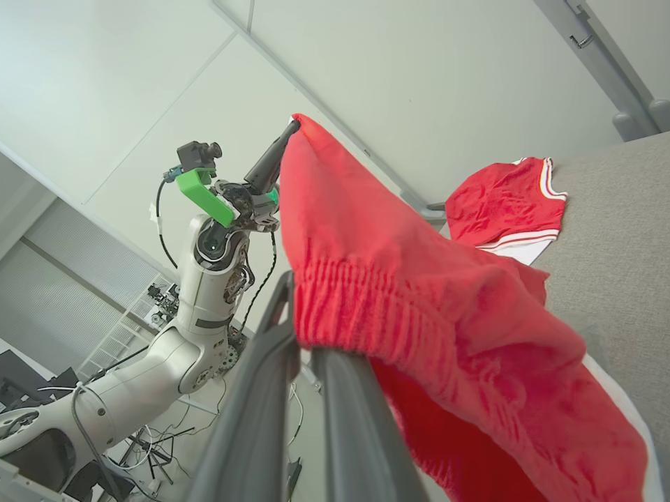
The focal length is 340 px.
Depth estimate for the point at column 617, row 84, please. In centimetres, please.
74.1 centimetres.

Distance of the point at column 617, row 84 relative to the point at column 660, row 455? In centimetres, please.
75.6 centimetres.

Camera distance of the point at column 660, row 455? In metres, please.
0.273 metres.

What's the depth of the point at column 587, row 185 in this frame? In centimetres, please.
49.7 centimetres.

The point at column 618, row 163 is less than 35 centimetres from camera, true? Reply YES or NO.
NO.

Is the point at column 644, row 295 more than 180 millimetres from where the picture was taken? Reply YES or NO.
YES.

